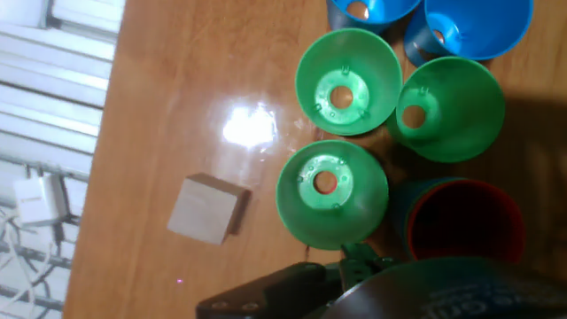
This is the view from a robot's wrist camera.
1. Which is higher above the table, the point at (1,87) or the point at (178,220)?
point at (178,220)
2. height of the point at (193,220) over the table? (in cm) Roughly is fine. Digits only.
5
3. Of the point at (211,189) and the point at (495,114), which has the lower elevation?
point at (211,189)
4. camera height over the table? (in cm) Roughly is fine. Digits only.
39
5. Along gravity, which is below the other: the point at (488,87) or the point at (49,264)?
point at (49,264)
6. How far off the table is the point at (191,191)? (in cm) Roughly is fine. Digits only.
5
